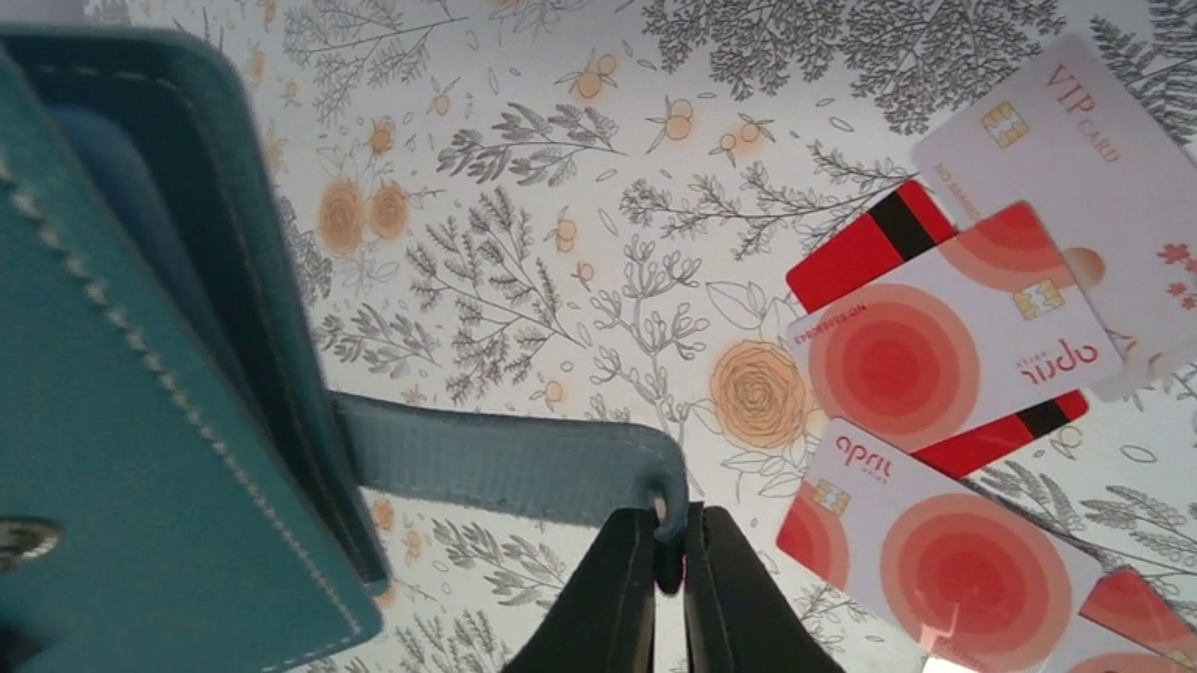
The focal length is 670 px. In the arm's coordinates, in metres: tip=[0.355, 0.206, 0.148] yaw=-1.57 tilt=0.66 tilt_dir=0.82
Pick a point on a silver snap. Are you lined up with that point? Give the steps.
Silver snap: at (35, 547)
Spot straight below the gripper: (900, 403)
Error right in the image ≈ -0.042 m
Error up in the image ≈ 0.010 m (measured in the arm's xy plane; from this camera angle, the point appears below the landing spot)
Image right, in the arm's axes = (cos(yaw), sin(yaw)) = (cos(-1.57), sin(-1.57)) = (0.001, -1.000)
Image up, in the arm's axes = (-sin(yaw), cos(yaw)) = (1.000, 0.001)
Move = error right × image right + error up × image up = -0.042 × (0.001, -1.000) + 0.010 × (1.000, 0.001) = (0.010, 0.042) m
Goal = tip + move = (0.355, 0.206) + (0.010, 0.042) = (0.365, 0.248) m
Distance to move = √(0.010² + 0.042²) = 0.043 m
Lined up (within 0.02 m)? 0.043 ≥ 0.02, so no
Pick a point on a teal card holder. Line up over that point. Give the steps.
Teal card holder: at (191, 461)
Spot straight below the gripper: (900, 403)
Error right in the image ≈ -0.028 m
Error up in the image ≈ 0.019 m (measured in the arm's xy plane; from this camera angle, the point appears below the landing spot)
Image right, in the arm's axes = (cos(yaw), sin(yaw)) = (cos(-1.57), sin(-1.57)) = (0.001, -1.000)
Image up, in the arm's axes = (-sin(yaw), cos(yaw)) = (1.000, 0.001)
Move = error right × image right + error up × image up = -0.028 × (0.001, -1.000) + 0.019 × (1.000, 0.001) = (0.019, 0.028) m
Goal = tip + move = (0.355, 0.206) + (0.019, 0.028) = (0.374, 0.234) m
Distance to move = √(0.019² + 0.028²) = 0.034 m
Lined up before the move (within 0.02 m)? 0.034 ≥ 0.02, so no
